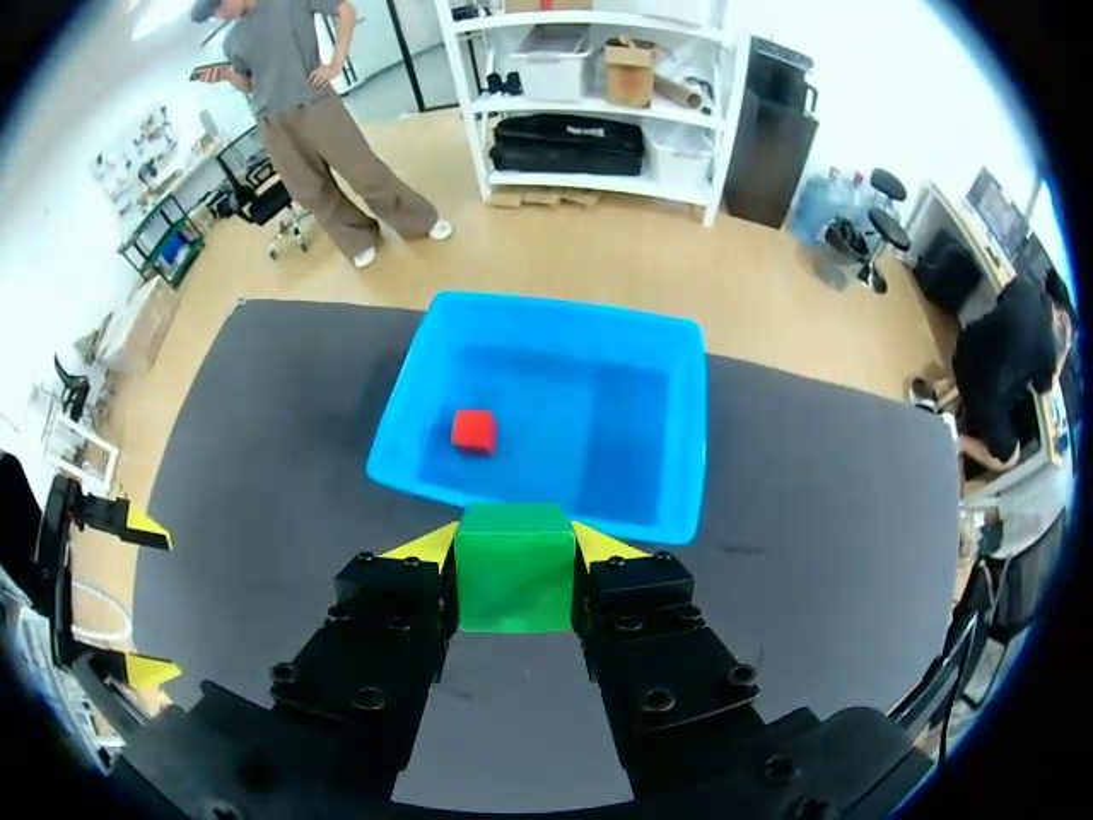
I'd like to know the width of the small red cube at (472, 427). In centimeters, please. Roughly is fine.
4 centimeters

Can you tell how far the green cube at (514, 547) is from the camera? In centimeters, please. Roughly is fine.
9 centimeters

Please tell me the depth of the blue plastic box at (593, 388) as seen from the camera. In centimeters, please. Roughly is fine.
32 centimeters

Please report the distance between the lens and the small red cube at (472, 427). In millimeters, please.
282 millimeters

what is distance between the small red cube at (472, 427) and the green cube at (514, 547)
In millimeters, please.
192 millimeters

